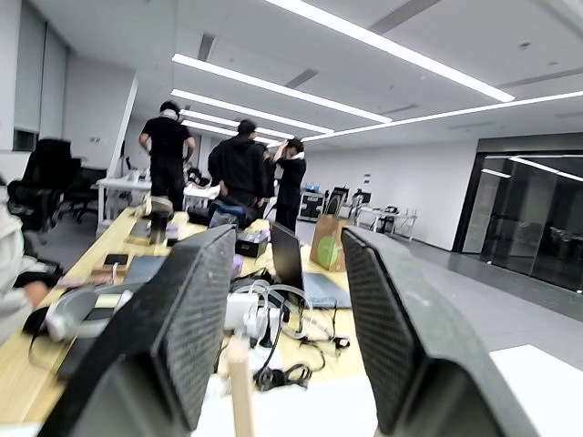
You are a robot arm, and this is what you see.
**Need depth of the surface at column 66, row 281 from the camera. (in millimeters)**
861 millimeters

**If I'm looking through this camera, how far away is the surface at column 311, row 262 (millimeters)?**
1522 millimeters

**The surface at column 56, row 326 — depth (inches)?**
21.3 inches

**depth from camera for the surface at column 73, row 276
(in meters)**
0.916 meters

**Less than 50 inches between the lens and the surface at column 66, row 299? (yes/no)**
yes

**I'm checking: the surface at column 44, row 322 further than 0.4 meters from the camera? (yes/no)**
yes

